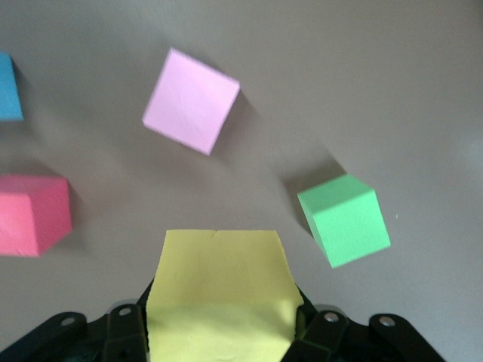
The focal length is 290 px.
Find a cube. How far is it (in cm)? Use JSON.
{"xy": [193, 97], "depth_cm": 23.5}
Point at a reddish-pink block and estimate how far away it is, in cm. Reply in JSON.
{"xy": [35, 222], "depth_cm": 26.5}
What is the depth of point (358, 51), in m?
0.285
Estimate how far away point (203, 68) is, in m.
0.229
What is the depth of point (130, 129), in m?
0.299
